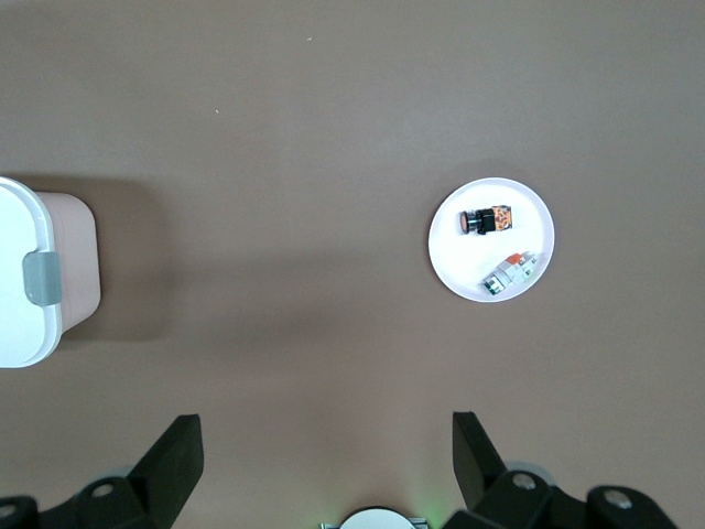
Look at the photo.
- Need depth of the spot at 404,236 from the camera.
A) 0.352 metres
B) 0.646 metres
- B
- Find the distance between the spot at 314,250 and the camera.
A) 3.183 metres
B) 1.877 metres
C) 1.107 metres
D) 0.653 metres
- D
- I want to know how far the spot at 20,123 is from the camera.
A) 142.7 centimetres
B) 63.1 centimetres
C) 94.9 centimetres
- B
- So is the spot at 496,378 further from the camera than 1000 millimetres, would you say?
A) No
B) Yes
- A
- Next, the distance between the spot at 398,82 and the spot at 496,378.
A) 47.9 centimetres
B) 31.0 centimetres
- A
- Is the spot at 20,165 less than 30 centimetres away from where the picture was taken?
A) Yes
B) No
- B
